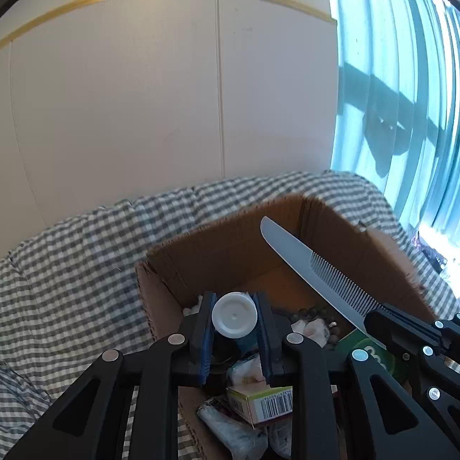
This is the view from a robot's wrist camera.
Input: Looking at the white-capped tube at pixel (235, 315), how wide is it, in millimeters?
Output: About 19 mm across.
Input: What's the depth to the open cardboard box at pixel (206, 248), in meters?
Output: It's 0.261 m away.
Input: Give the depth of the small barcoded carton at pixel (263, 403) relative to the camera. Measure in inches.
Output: Around 5.0 in.
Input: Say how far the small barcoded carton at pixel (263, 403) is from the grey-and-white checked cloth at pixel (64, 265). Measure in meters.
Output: 0.353 m or so.
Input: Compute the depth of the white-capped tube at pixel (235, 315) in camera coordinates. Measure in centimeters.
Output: I'd say 8.7 cm.
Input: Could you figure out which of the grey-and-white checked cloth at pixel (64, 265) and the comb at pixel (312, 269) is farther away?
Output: The grey-and-white checked cloth is the farther one.
